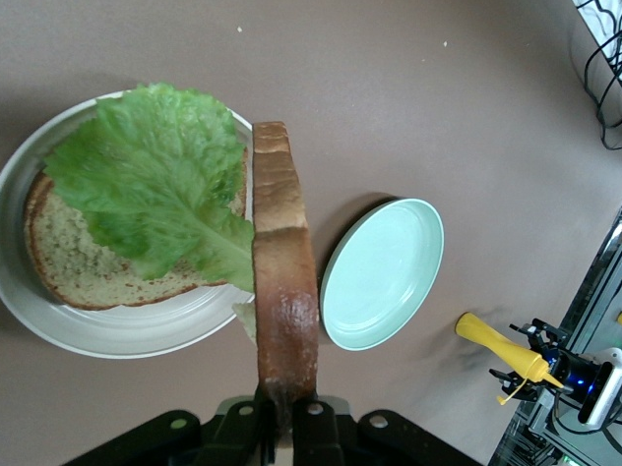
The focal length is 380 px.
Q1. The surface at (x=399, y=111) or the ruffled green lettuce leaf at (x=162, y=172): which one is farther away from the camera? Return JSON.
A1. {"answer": "surface at (x=399, y=111)"}

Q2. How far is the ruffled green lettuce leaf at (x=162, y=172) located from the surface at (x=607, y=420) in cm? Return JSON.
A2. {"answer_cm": 72.3}

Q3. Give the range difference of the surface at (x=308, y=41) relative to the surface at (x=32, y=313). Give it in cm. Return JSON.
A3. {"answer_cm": 6.9}

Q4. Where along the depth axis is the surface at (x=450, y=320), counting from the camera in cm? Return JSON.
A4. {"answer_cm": 66.7}

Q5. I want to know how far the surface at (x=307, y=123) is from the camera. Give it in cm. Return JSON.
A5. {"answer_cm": 33.6}

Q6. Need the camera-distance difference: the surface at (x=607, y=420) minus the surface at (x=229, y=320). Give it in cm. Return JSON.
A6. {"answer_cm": 23.6}

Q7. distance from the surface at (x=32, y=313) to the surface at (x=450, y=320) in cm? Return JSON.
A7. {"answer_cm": 61.0}

